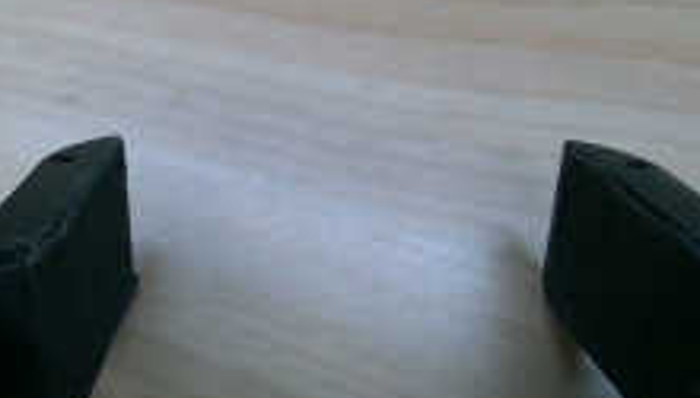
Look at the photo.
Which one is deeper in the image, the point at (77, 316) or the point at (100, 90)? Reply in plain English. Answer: Looks like the point at (100, 90).
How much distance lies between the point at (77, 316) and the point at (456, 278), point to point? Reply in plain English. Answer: About 59 millimeters.
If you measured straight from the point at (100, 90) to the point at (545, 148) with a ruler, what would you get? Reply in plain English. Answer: 78 millimeters
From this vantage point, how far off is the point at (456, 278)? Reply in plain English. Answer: It's roughly 109 millimeters from the lens.
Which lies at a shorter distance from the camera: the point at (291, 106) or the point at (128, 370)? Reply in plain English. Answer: Pretty sure it's the point at (128, 370).
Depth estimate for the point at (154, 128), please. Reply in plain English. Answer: I'd estimate 115 millimeters.
